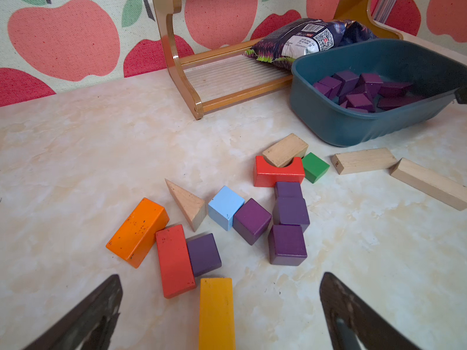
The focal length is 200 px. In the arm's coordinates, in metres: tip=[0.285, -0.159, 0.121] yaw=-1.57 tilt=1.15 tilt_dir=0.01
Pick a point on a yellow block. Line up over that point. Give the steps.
Yellow block: pixel (216, 312)
Spot straight below the gripper: (221, 307)
Error right in the picture: about -0.005 m
Error up in the picture: about -0.003 m
Picture right, in the arm's axes = (cos(yaw), sin(yaw)) = (cos(-1.57), sin(-1.57)) = (0.001, -1.000)
Picture up, in the arm's axes = (-sin(yaw), cos(yaw)) = (1.000, 0.001)
Move = error right * picture right + error up * picture up = -0.005 * (0.001, -1.000) + (-0.003) * (1.000, 0.001) = (-0.003, 0.005) m
Target = tip + move = (0.285, -0.159) + (-0.003, 0.005) = (0.282, -0.154) m
Length of the move = sqrt((-0.003)^2 + 0.005^2) = 0.006 m
Lined up before moving (within 0.02 m)? 0.006 < 0.02, so yes
